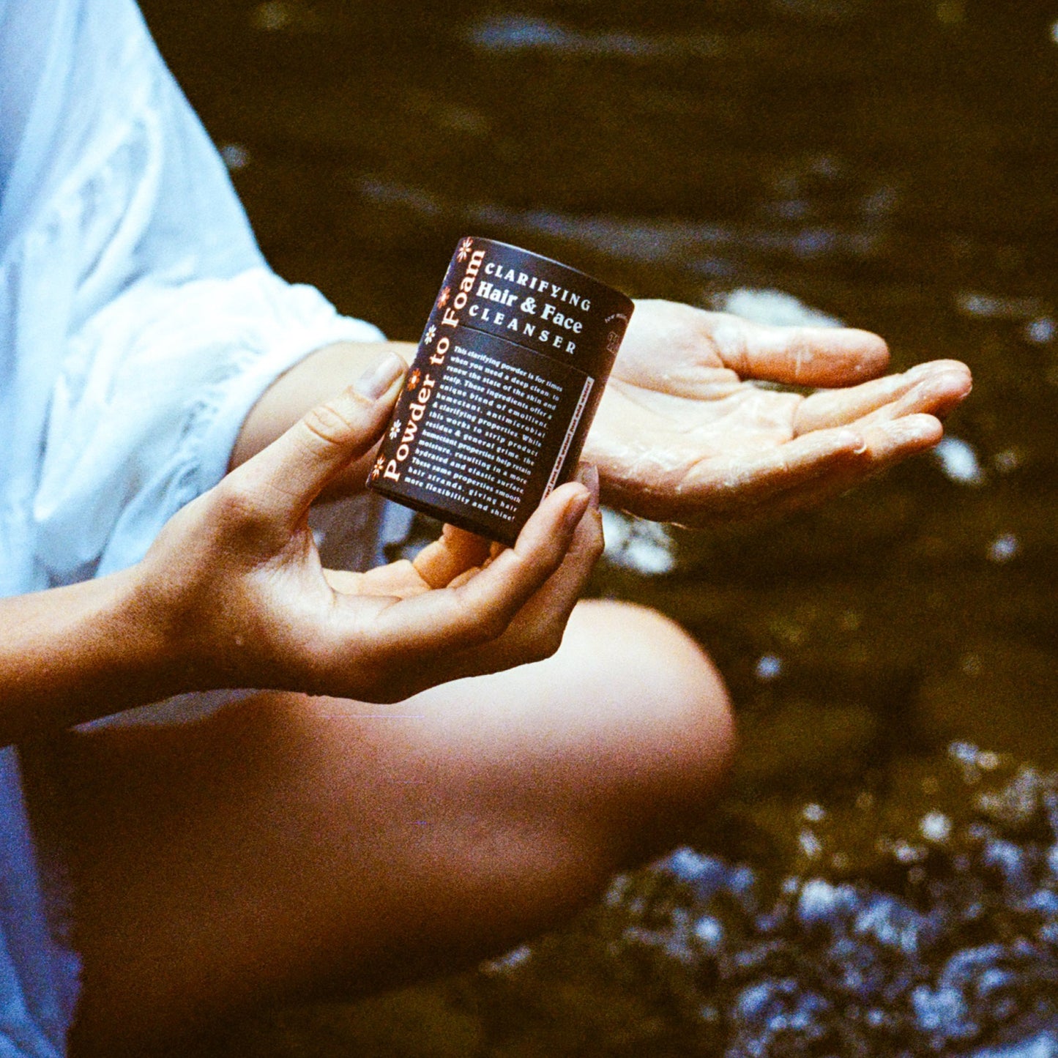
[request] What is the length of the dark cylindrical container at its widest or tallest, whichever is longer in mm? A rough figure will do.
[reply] 90 mm
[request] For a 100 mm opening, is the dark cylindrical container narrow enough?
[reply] yes
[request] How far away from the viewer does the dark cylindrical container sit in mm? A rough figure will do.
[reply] 581 mm
